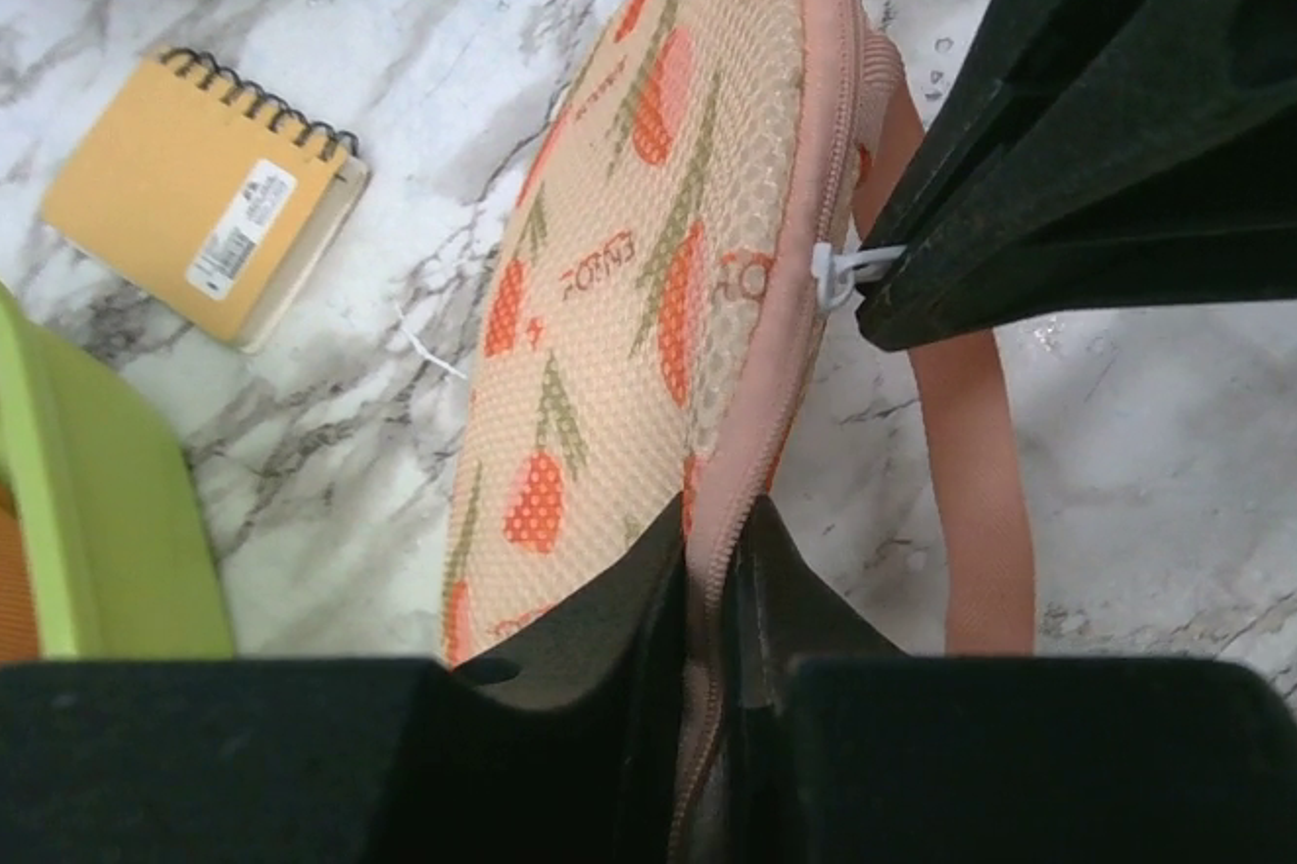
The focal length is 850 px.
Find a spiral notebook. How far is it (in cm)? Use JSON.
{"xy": [204, 198], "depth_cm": 29.9}
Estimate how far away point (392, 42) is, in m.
0.315
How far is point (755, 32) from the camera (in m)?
0.134
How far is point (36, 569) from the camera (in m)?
0.198
